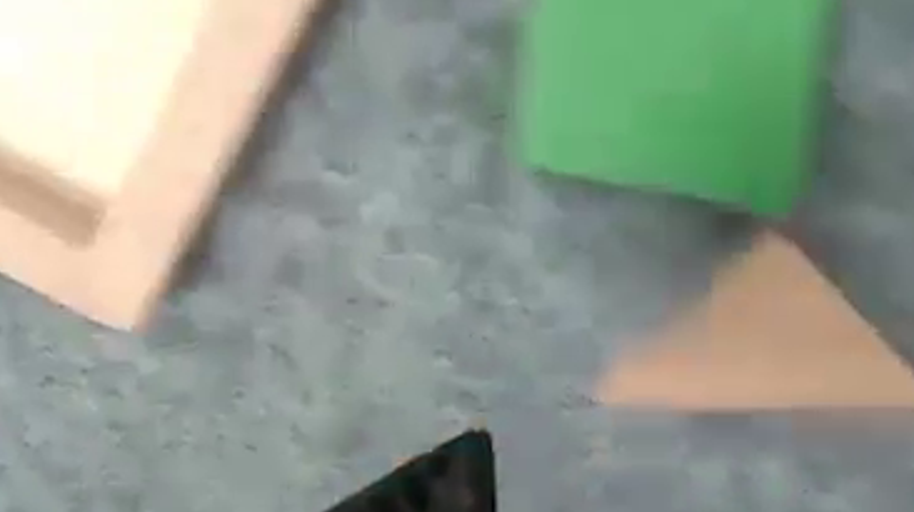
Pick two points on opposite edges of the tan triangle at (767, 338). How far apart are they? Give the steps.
Actual size ≈ 2.6 cm
Endpoints: (767, 231), (767, 410)
Size in the image = 410 - 231 = 179 px
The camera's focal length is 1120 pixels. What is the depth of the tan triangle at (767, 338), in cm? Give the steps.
Depth = focal length · actual size / size in the image = 1120 · 2.6 / 179 = 16.3 cm
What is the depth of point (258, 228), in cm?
15.6
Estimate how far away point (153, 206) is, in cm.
14.6
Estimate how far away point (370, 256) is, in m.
0.16
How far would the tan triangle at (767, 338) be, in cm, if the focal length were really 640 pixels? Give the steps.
Depth = focal length · actual size / size in the image = 640 · 2.6 / 179 = 9.3 cm
